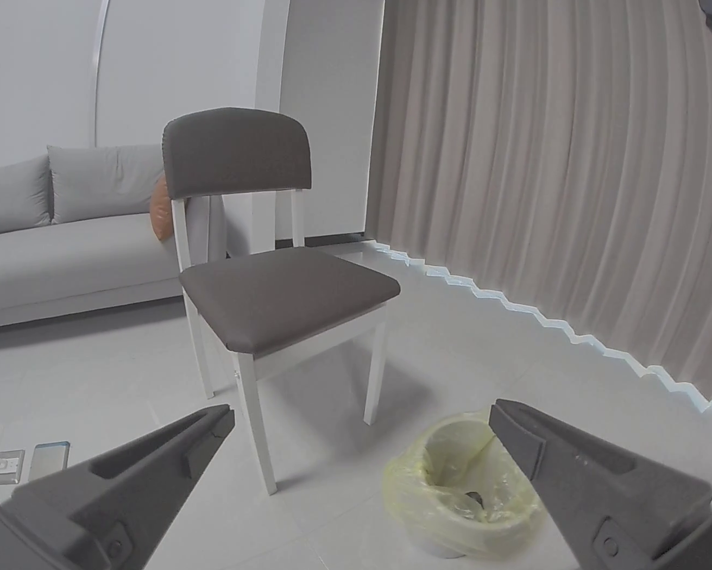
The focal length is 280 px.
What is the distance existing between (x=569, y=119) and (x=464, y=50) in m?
0.843

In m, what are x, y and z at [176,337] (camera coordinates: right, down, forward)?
(-0.726, 0.221, 1.022)

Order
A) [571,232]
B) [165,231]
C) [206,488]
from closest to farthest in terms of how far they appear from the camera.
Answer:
[206,488] → [165,231] → [571,232]

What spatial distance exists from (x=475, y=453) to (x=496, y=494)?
0.096m

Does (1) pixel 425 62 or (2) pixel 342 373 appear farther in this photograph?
(1) pixel 425 62

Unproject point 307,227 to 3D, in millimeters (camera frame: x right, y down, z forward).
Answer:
(-382, -453, 2184)

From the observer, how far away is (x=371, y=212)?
2437 millimetres

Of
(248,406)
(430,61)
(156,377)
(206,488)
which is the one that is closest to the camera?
(248,406)

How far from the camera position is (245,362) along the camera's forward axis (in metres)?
0.396

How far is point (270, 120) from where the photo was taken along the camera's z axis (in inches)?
24.77

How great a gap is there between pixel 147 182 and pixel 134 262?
55.6cm

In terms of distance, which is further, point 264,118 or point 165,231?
point 165,231

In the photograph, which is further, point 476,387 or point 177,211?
point 476,387

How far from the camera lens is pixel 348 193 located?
2302 mm

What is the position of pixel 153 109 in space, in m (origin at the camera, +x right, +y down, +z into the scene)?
(-1.197, -1.020, 1.254)

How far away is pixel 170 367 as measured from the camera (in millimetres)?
864

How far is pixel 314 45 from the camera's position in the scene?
5.322ft

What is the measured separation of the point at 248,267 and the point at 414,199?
5.511 ft

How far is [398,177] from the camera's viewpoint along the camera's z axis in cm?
210.3

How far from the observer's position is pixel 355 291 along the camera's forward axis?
541 millimetres

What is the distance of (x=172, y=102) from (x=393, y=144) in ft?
5.234

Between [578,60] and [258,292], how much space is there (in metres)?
1.827

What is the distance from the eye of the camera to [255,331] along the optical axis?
395 mm
